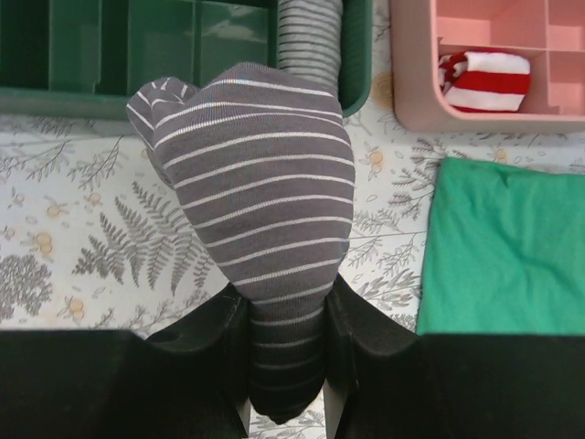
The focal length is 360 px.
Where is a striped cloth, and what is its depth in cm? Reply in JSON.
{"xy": [309, 23], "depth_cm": 26.5}
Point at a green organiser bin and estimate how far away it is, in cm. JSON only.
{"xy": [76, 57], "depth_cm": 28.9}
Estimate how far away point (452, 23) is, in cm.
35.2
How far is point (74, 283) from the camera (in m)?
0.294
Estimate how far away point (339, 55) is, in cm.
28.1
